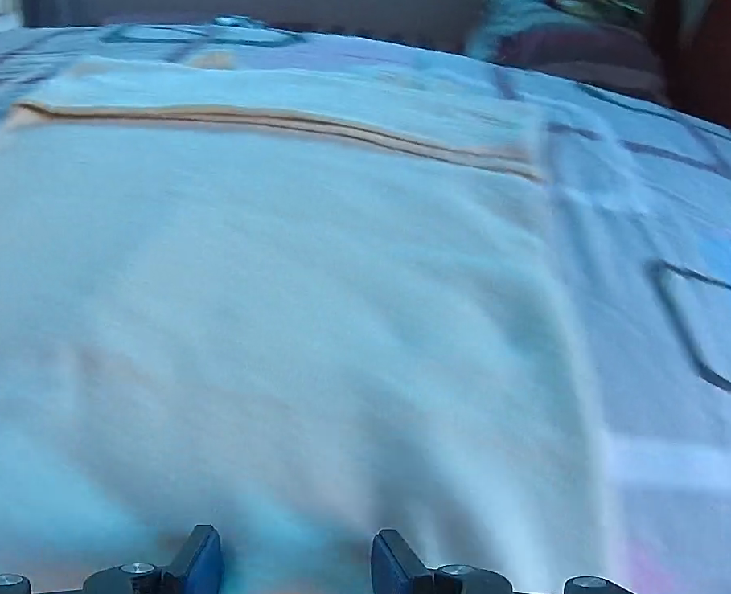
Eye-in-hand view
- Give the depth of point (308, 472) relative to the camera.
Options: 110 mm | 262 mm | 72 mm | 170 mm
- 170 mm
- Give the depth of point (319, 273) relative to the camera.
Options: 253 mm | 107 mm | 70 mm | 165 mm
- 253 mm
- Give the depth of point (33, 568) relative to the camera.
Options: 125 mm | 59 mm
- 125 mm
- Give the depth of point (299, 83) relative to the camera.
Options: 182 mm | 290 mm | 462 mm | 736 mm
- 462 mm
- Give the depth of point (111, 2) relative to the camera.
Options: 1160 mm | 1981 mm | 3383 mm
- 1981 mm
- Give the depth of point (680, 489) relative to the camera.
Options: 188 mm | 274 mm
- 188 mm
